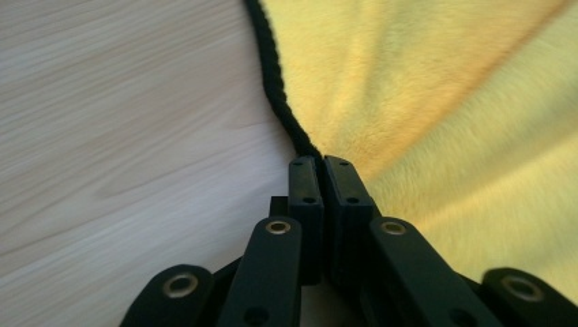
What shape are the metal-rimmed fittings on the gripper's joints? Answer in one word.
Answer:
Round
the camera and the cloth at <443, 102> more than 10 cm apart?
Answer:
yes
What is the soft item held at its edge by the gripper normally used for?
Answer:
It is normally used for wiping, drying or cleaning things.
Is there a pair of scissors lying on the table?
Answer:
No, there are no scissors in view.
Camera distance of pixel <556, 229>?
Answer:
9.5 cm
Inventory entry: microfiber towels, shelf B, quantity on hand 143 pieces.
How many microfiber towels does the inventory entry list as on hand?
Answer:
The entry lists 143 pieces on hand.
